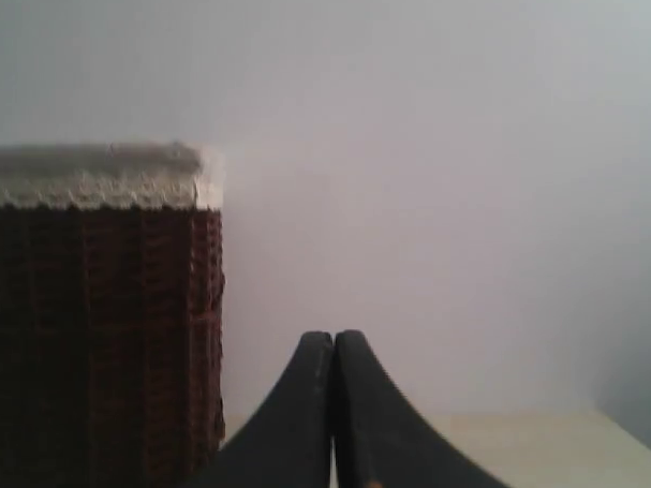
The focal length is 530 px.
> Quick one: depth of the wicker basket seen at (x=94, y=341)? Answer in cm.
Looks like 45.2cm.
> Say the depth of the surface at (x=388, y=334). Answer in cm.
I'd say 70.3cm.
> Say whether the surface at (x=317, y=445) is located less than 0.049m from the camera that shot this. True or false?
False.
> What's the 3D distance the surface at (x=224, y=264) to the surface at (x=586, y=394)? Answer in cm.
52.5cm or so.
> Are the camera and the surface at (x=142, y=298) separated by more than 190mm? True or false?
True.
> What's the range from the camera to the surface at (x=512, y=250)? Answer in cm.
The surface at (x=512, y=250) sits about 69.2cm away.
